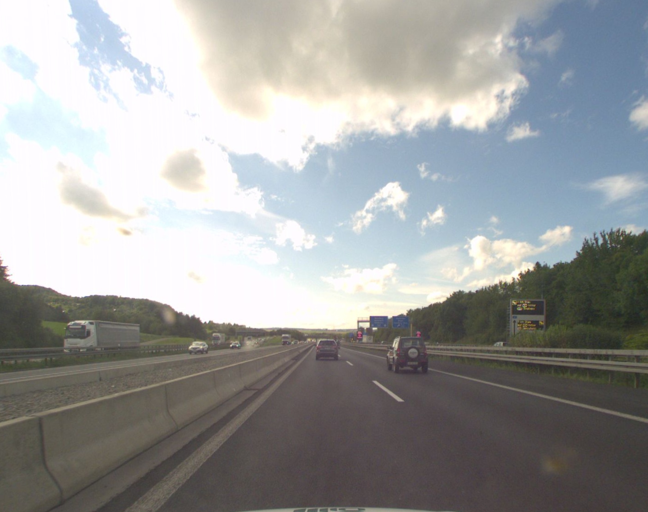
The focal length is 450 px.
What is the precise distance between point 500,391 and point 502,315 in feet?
224

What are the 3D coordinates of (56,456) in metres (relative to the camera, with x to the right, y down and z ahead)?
(-2.75, 2.02, 4.31)

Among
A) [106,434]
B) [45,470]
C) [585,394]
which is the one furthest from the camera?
[585,394]

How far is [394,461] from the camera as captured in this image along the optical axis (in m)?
5.31

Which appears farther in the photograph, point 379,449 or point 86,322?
point 86,322

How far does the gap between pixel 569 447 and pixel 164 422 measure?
620 cm

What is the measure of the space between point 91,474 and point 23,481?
1091 mm

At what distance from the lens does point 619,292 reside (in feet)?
144

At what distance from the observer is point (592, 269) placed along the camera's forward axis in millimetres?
53485

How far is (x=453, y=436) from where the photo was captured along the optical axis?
666cm

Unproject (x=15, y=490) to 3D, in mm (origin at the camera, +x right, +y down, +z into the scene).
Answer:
(-2695, 2001, 3602)

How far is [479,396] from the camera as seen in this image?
11507 millimetres

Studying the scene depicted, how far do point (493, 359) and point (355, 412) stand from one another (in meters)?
19.0

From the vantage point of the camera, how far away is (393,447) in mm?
6069

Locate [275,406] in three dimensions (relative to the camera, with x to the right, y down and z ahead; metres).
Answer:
(-1.15, 3.55, 10.26)

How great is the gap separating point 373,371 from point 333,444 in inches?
670

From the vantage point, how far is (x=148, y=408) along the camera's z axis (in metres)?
6.76

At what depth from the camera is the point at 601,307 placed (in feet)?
167

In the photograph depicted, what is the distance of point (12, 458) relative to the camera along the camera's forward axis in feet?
12.2

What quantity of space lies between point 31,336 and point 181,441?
204ft

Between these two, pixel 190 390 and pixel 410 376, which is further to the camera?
pixel 410 376

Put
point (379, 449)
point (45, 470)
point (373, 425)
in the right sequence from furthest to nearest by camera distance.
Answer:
point (373, 425) > point (379, 449) > point (45, 470)

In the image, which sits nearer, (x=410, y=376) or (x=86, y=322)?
(x=410, y=376)
